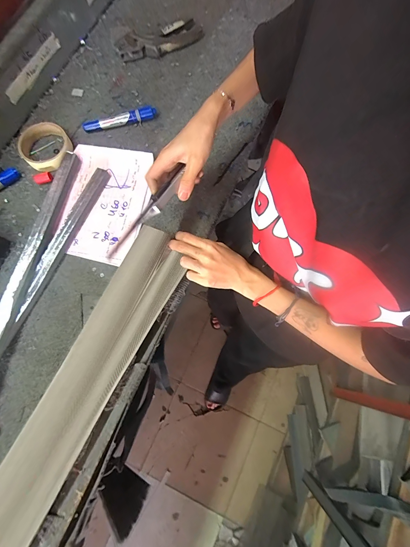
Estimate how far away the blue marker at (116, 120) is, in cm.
48.7
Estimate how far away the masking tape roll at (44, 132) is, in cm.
47.1
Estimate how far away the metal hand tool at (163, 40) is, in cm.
52.8
